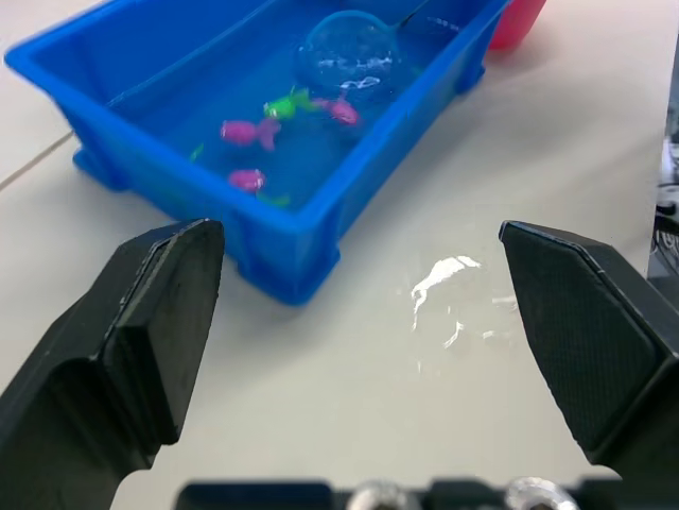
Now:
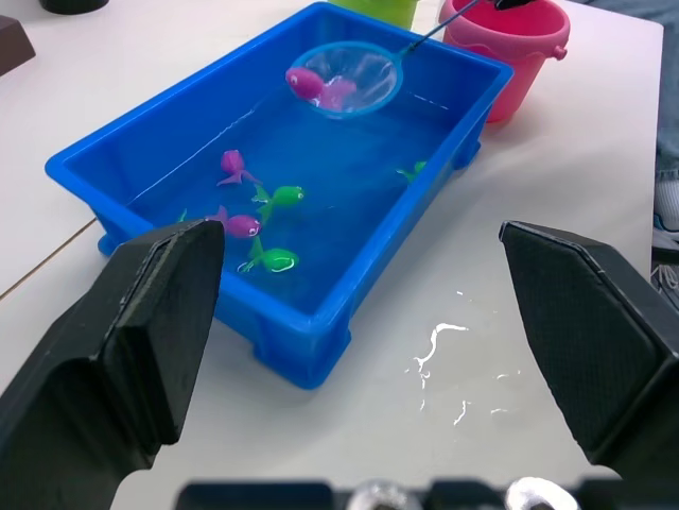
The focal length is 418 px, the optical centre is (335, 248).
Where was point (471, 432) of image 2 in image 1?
[462, 355]
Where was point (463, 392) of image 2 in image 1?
[455, 316]
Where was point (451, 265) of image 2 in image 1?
[448, 190]
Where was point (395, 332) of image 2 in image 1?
[387, 255]
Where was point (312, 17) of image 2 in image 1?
out of view
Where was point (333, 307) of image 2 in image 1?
[319, 209]
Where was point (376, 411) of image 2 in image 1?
[364, 332]
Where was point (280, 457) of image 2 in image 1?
[264, 373]
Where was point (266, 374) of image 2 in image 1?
[251, 292]
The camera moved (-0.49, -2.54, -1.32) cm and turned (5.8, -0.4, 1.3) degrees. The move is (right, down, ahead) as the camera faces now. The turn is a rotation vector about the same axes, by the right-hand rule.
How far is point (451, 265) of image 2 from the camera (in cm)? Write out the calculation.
Same point in image 1: (448, 190)
Lens distortion: small
With the camera's turn undone = (448, 190) rotated by (-5.8, 0.4, -1.3) degrees = (449, 230)
Disparity in y = 230 - 265 = -35 px
Pixels from centre = 230 - 248 = -18 px
Depth = (focal length * move down - pixels from centre * move ahead) / disparity = (418 * (-2.54) - (-18) * (-1.32)) / (-35) = (-1061.72 - 23.76) / (-35) = -1085.48 / (-35) = 31.0 cm
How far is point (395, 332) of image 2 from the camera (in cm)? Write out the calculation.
Same point in image 1: (387, 255)
Lens distortion: small
With the camera's turn undone = (387, 255) rotated by (-5.8, 0.4, -1.3) degrees = (391, 296)
Disparity in y = 296 - 332 = -36 px
Pixels from centre = 296 - 248 = 48 px
Depth = (focal length * move down - pixels from centre * move ahead) / disparity = (418 * (-2.54) - 48 * (-1.32)) / (-36) = (-1061.72 - (-63.36)) / (-36) = -998.36 / (-36) = 27.7 cm
